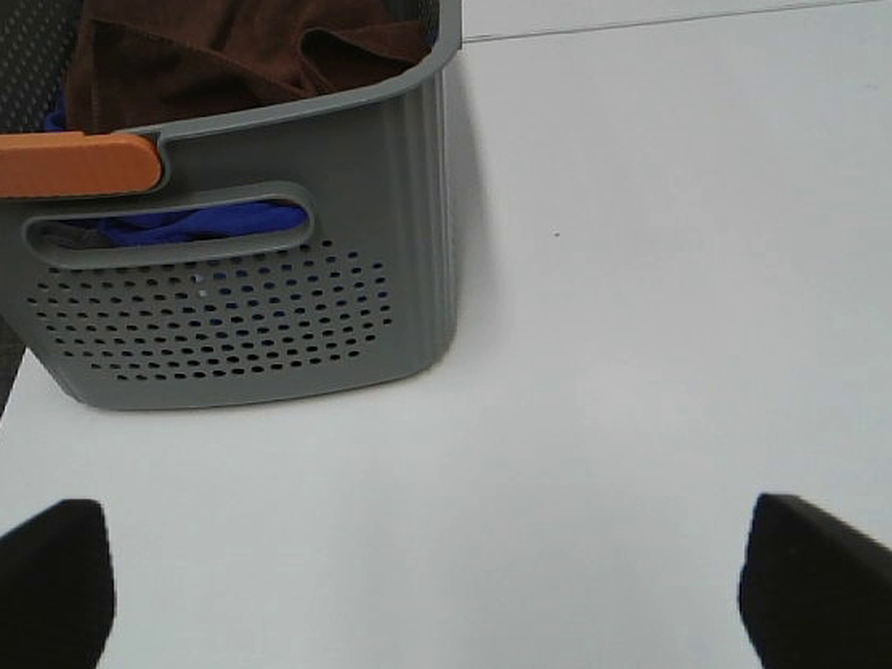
To get to the orange handle, what vertical direction in the photo does the grey perforated basket at x=238, y=315 need to move in?
A) up B) down
A
On which side of the grey perforated basket at x=238, y=315 do the gripper's jaws appear in the photo, left or right?
A) left B) right
B
To end up at the orange handle, should the grey perforated basket at x=238, y=315 be nudged left or right?
A) left B) right
A
